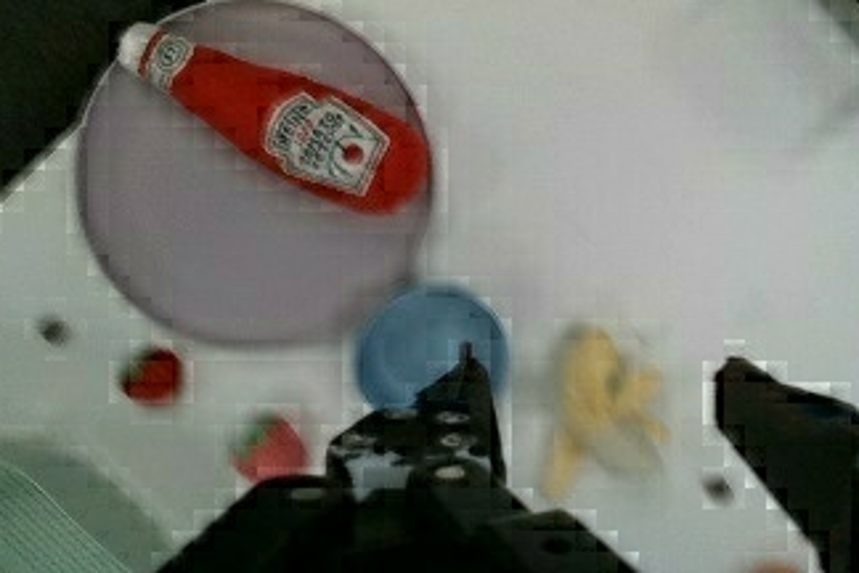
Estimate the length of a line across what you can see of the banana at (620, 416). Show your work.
Actual size: about 8.3 cm
Edge pixels: (553, 410), (661, 420)
Apparent size = sqrt((661 - 553)^2 + (420 - 410)^2) = 108 px
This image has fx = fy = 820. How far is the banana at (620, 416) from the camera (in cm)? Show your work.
Depth = focal length * actual size / apparent size = 820 * 8.3 / 108 = 63.0 cm
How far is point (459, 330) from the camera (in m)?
0.602
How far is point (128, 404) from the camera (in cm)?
60.5
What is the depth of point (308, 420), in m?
0.609
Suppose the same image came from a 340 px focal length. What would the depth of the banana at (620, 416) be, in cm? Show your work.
Depth = focal length * actual size / apparent size = 340 * 8.3 / 108 = 26.1 cm
